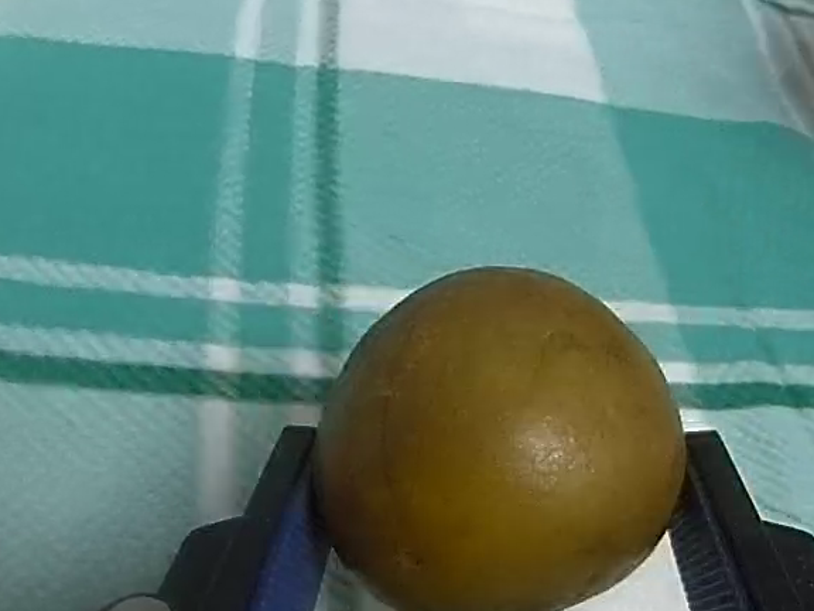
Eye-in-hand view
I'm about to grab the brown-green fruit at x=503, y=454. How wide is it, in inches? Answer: About 1.7 in across.
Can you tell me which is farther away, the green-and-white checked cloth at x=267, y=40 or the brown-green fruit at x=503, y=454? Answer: The green-and-white checked cloth is farther.
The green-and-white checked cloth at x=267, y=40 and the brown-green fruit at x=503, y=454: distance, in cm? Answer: They're about 16.5 cm apart.
